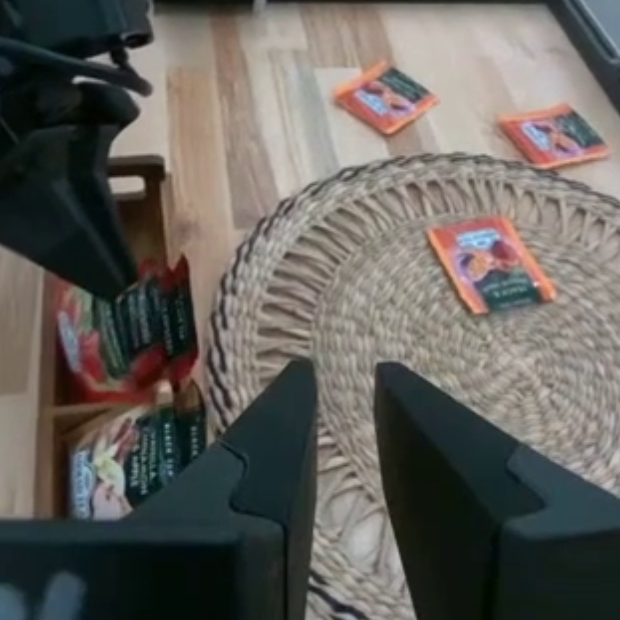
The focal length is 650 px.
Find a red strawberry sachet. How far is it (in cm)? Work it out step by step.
Location: (128, 335)
Edge pixels: (61, 345), (193, 324)
Size in the image = √((193 − 61)² + (345 − 324)²) = 134 px
Physical size ≈ 7.3 cm
Distance from the camera = focal length × physical size ÷ size in the image = 650 × 7.3 ÷ 134 = 35.4 cm
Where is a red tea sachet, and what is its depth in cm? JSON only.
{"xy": [553, 136], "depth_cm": 54.7}
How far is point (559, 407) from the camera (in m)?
0.392
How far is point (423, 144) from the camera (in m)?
0.532
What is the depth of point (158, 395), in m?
0.303
